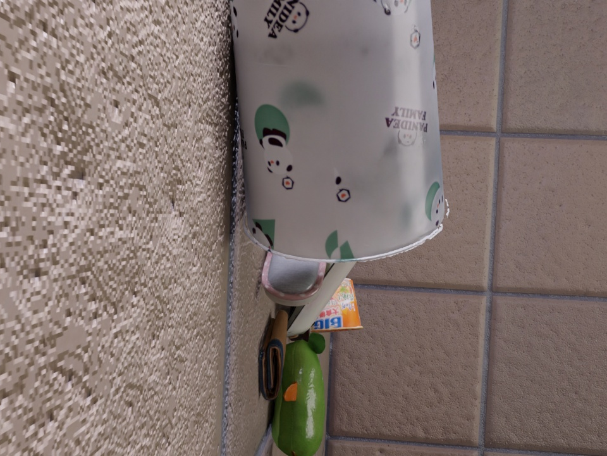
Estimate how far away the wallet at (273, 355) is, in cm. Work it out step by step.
Opposite edges: (280, 309), (268, 400)
Physical size ≈ 13.7 cm
Size in pixels = √((280 - 268)² + (400 - 309)²) = 92 px
Focal length ≈ 580 px
Distance from the camera = focal length × physical size / size in pixels = 580 × 13.7 / 92 = 86.4 cm
